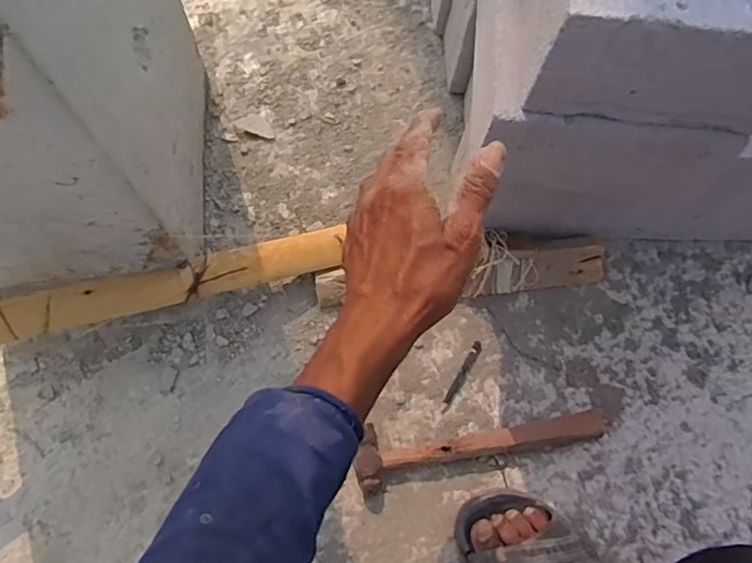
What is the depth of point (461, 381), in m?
0.666
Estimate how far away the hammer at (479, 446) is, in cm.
64.2
